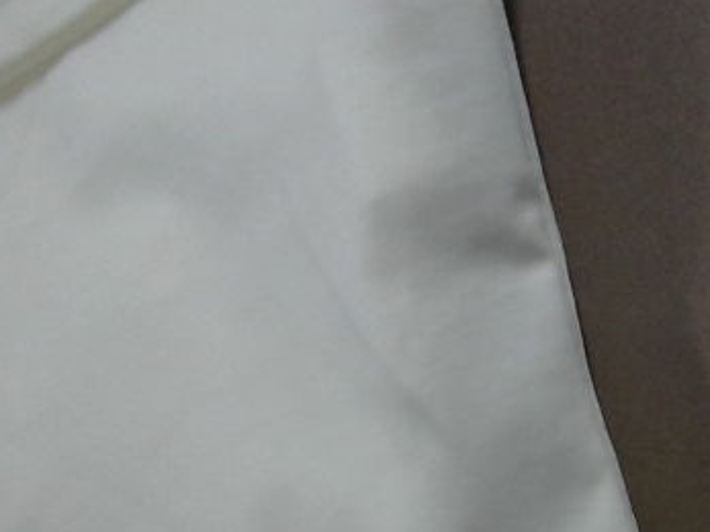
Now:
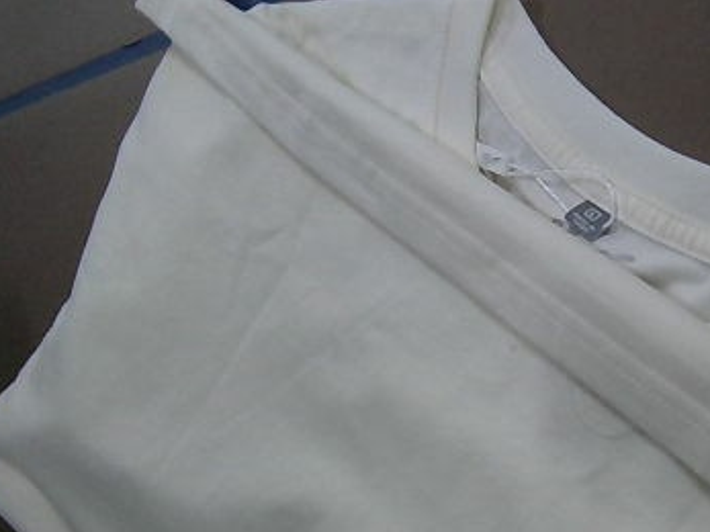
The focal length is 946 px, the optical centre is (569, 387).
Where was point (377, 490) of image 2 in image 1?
out of view
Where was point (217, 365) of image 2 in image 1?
out of view
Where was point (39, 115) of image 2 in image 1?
out of view
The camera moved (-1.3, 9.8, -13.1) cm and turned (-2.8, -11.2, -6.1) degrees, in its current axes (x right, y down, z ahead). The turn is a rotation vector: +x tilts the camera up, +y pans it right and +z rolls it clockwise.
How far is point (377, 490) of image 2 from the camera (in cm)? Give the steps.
Same point in image 1: out of view, so can't triangulate
Estimated depth ≈ 33.8 cm
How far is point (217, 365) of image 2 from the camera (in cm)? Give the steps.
Same point in image 1: out of view, so can't triangulate
Estimated depth ≈ 37.9 cm
